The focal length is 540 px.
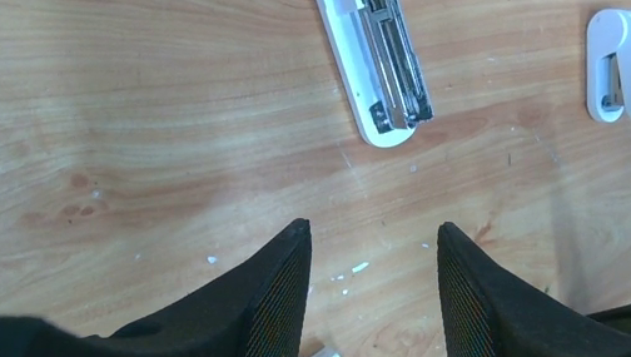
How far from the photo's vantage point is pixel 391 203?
10.27 inches

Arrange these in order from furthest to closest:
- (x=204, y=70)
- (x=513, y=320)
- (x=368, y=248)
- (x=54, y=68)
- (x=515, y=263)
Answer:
(x=515, y=263), (x=368, y=248), (x=204, y=70), (x=54, y=68), (x=513, y=320)

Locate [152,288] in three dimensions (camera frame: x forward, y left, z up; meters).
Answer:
(0.219, 0.063, -0.043)

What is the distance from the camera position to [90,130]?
8.02 inches

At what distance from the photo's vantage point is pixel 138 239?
0.215 metres

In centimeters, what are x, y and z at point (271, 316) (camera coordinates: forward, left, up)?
(9.5, 0.7, -2.4)

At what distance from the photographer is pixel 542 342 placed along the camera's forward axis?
6.4cm

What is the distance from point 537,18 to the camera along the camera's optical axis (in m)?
0.289

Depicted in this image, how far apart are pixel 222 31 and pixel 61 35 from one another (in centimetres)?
5.7

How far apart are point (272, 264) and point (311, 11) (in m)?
0.152

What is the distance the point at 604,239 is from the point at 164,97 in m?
0.281

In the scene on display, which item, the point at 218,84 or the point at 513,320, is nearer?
the point at 513,320

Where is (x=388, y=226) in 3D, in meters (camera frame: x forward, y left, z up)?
(0.262, -0.036, -0.023)

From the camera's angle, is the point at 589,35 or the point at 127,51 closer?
the point at 127,51

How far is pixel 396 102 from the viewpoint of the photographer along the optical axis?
22.5 cm

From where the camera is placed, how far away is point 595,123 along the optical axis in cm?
31.8

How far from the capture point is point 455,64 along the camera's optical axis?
0.268 metres

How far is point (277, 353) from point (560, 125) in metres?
0.262

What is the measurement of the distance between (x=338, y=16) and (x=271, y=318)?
0.162 metres

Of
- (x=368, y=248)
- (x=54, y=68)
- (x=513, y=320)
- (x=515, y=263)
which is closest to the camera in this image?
(x=513, y=320)

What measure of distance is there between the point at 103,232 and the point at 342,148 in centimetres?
10.3

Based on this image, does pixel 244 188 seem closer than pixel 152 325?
No

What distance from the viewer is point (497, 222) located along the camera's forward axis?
0.292 meters
